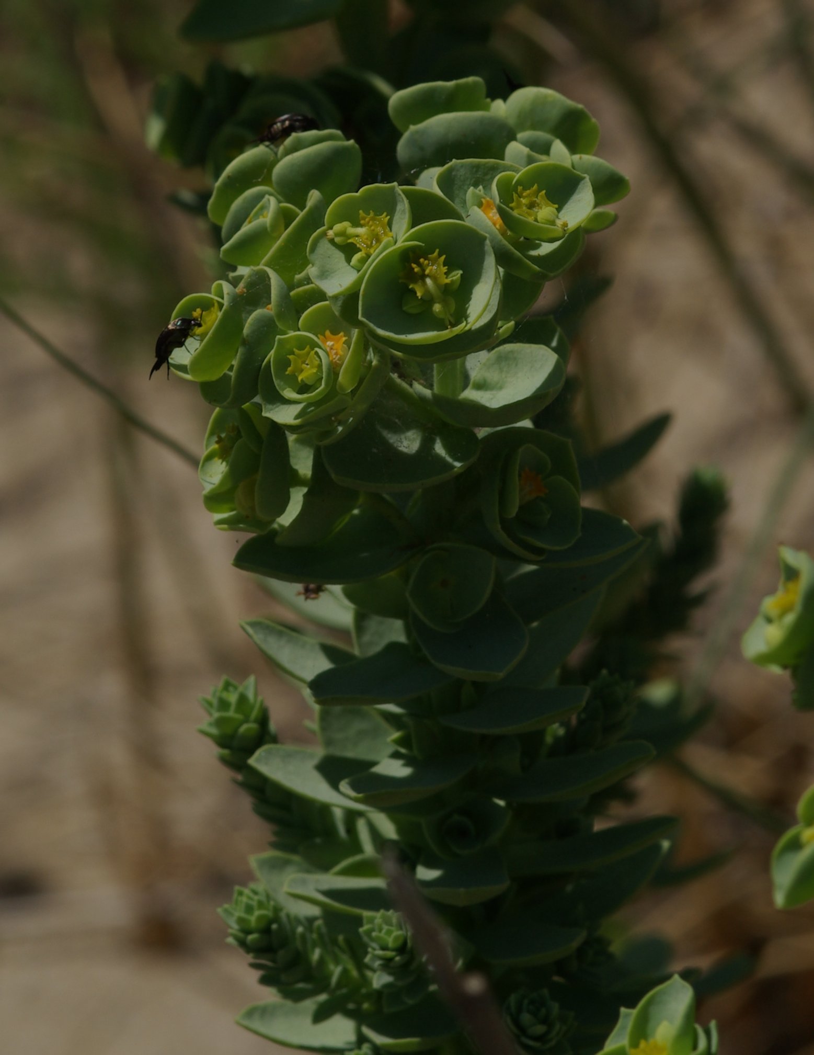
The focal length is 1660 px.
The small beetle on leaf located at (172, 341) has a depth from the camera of 16.9 cm.
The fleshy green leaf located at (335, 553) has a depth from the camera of 17.0 cm.
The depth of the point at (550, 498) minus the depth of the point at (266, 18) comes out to -4.3 cm.
